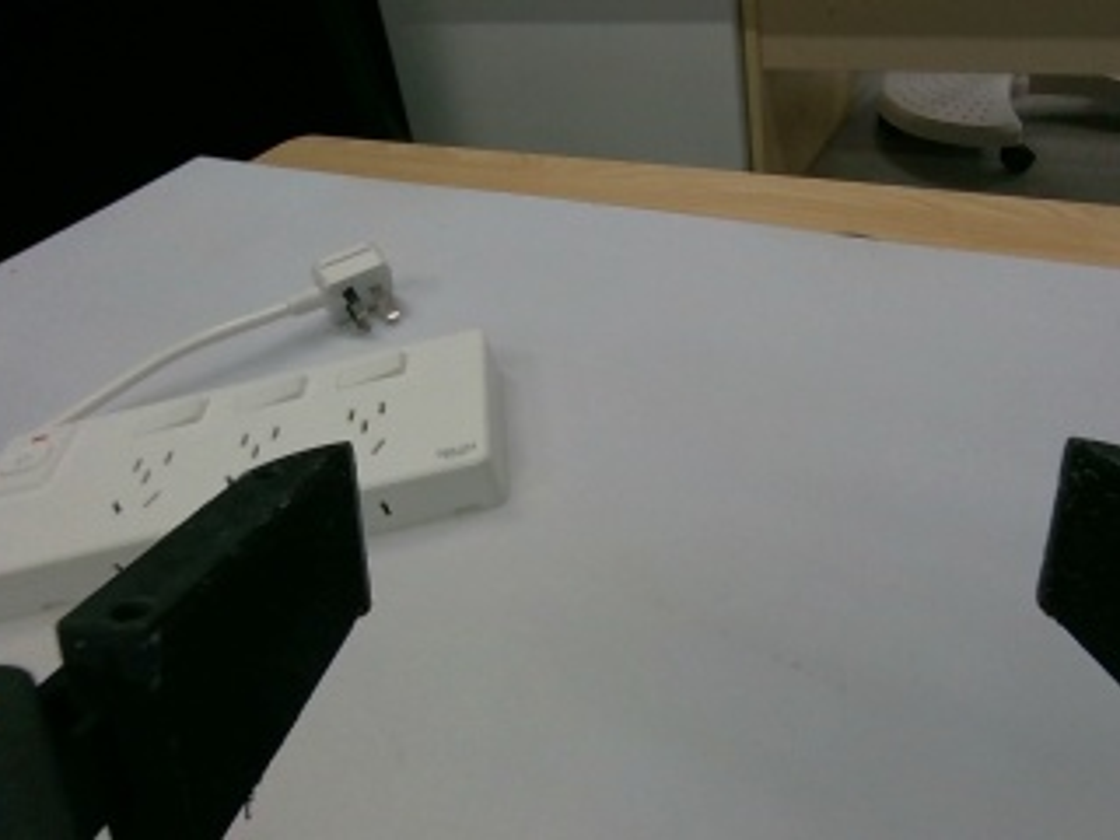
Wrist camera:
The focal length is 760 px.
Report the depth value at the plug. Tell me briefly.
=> Close to 0.384 metres.
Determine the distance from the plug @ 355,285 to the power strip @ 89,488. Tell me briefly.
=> Just about 0.149 metres.
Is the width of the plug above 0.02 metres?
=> yes
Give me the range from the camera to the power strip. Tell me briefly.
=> Close to 0.293 metres.
